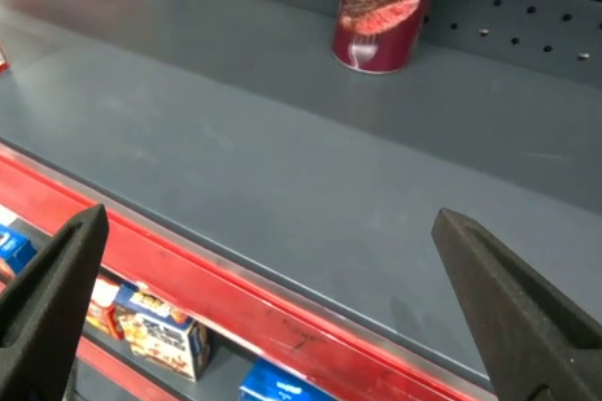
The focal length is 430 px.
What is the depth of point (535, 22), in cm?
36.5
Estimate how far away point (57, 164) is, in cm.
30.0
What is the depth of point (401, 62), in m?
0.373
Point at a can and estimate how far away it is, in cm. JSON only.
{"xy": [379, 24], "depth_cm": 34.4}
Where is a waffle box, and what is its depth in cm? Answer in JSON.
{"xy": [165, 336], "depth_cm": 56.1}
